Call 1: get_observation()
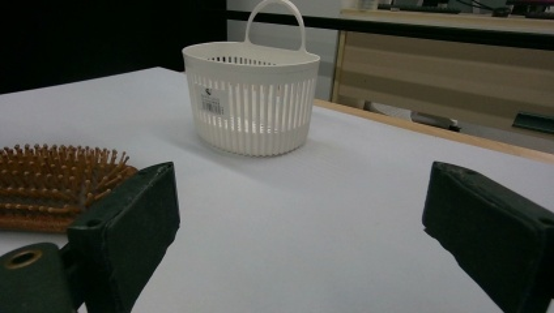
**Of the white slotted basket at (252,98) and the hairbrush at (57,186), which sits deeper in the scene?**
Measured from the camera, the farther of the white slotted basket at (252,98) and the hairbrush at (57,186) is the white slotted basket.

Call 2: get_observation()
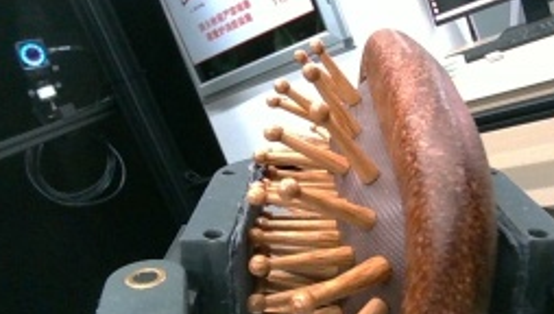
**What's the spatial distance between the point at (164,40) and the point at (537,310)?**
Straight-line distance, the point at (164,40) to the point at (537,310): 143.4 cm.

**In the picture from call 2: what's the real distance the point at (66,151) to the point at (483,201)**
The distance separating the point at (66,151) and the point at (483,201) is roughly 148.1 cm.

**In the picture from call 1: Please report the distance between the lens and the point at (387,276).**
The camera sees the point at (387,276) at a depth of 18.2 cm.

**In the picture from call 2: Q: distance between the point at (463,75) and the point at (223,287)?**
Straight-line distance, the point at (463,75) to the point at (223,287): 130.1 cm.

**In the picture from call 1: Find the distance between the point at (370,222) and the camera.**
From the lens, the point at (370,222) is about 22.7 cm away.

